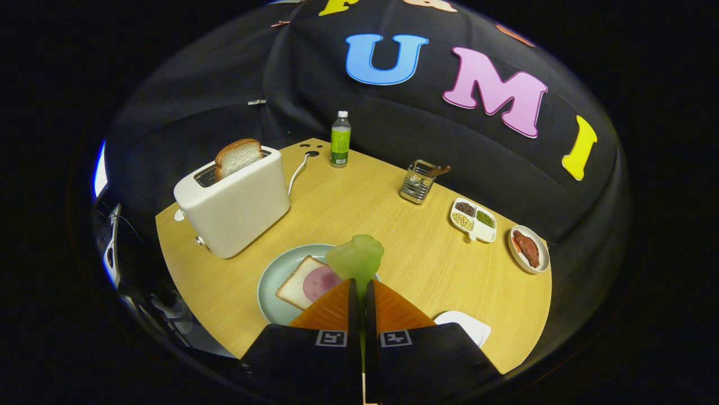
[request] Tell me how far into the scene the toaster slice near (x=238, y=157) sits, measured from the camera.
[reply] 239 mm
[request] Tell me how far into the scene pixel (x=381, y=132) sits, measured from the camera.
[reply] 660 mm
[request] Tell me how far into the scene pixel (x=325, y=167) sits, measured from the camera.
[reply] 610 mm
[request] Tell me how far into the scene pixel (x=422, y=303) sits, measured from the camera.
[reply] 274 mm
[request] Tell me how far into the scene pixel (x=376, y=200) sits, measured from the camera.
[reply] 494 mm
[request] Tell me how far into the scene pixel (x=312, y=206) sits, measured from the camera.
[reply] 438 mm
